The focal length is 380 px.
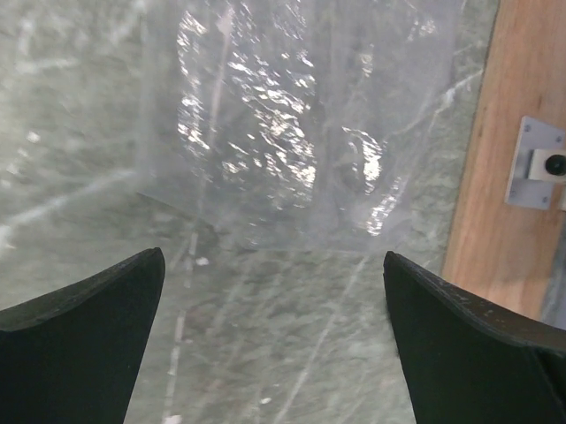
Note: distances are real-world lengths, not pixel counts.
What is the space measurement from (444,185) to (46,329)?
385mm

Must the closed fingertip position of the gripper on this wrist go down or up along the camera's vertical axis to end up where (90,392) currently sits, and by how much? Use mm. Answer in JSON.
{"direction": "down", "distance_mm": 27}

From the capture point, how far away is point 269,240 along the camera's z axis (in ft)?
0.982

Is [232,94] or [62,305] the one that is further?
[232,94]

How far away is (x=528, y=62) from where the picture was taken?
0.409 m

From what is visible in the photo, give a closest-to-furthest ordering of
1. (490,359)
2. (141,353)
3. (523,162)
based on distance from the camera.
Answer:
(490,359) < (141,353) < (523,162)

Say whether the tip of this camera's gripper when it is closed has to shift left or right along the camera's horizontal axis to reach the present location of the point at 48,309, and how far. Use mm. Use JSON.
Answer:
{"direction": "left", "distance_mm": 49}

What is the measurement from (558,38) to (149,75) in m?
0.457

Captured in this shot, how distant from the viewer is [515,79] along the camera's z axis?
0.402 metres

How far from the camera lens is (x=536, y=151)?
0.429 m

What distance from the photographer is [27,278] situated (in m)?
0.222

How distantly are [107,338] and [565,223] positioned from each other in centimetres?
63.1

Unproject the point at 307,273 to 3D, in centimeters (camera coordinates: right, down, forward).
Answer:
(2.1, 5.2, 32.4)

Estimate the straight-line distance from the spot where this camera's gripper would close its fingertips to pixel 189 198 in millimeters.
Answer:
130

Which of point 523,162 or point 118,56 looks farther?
point 523,162

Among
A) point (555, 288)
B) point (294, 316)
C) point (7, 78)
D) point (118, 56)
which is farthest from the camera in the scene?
point (555, 288)

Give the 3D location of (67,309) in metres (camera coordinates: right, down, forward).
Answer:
(-0.049, 0.022, 0.087)

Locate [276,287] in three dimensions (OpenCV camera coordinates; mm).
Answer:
(-5, 61, 310)

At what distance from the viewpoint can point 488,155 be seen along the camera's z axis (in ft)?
1.317

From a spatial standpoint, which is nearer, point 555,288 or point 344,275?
point 344,275

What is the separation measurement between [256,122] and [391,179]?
0.146 meters

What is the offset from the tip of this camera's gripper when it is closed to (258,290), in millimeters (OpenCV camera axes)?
(-15, 44, 153)

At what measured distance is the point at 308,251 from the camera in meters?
0.320

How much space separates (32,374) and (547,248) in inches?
23.40

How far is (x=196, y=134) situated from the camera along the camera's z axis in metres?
0.256

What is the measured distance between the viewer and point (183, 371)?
28.3cm

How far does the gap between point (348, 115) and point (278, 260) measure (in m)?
0.132
